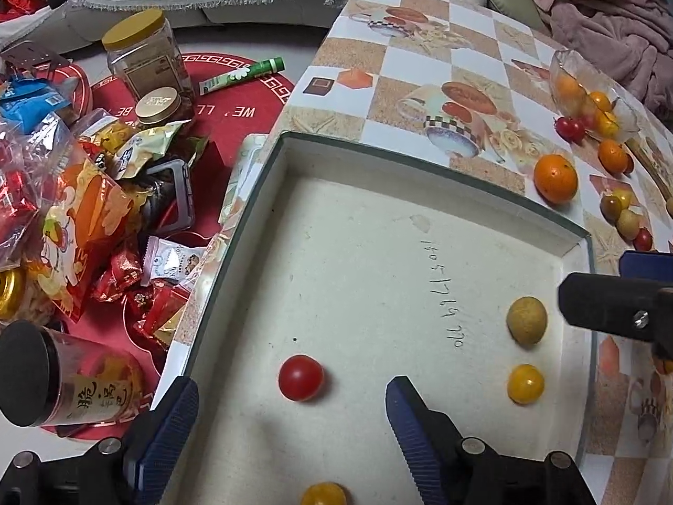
In this photo, the way the tan round fruit @ x=527, y=321 must go, left or right, to reach the red cherry tomato @ x=300, y=377 is left.
In the photo, the tan round fruit @ x=527, y=321 appears, relative to the shallow white tray @ x=397, y=168, more to the right.
Vertical direction in the photo, the red cherry tomato @ x=300, y=377 to the shallow white tray @ x=397, y=168: up.
Considering only the image's vertical axis, the way the shallow white tray @ x=397, y=168 lies from the tan round fruit @ x=527, y=321 is up.
